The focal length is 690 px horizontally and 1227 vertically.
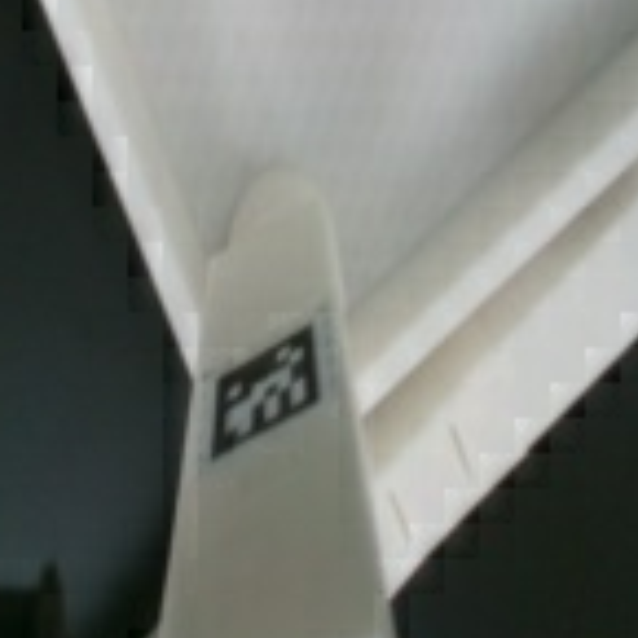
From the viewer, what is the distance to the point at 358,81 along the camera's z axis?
198 mm

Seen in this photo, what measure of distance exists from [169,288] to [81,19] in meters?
0.04

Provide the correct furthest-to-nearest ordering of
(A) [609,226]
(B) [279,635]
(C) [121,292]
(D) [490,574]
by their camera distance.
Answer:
1. (D) [490,574]
2. (C) [121,292]
3. (A) [609,226]
4. (B) [279,635]

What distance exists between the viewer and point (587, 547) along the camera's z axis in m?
0.24

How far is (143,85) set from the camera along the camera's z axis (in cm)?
19.4

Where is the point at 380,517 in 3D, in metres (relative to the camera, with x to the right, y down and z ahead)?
(0.017, 0.032, 0.199)

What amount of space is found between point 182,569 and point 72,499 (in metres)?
0.13

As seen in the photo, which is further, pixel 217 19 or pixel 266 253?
pixel 217 19

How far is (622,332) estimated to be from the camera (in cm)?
18.9

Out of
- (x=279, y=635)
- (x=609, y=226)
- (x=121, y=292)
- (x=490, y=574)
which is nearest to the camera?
(x=279, y=635)

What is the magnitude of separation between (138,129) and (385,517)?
0.09 metres

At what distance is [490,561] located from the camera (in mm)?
238

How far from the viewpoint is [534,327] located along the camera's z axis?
188 millimetres

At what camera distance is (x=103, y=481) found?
0.729ft

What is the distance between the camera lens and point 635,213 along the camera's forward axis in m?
0.18

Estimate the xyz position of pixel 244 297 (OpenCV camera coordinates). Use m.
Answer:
(-0.016, -0.003, 0.147)

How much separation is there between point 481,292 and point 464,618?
0.08m

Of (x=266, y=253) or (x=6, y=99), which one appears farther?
(x=6, y=99)

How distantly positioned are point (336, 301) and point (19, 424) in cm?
12.4

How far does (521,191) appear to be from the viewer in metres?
0.20

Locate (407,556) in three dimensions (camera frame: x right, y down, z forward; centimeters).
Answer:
(2.5, 3.8, 20.2)

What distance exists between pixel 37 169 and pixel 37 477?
57mm

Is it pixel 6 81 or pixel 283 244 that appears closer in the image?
pixel 283 244
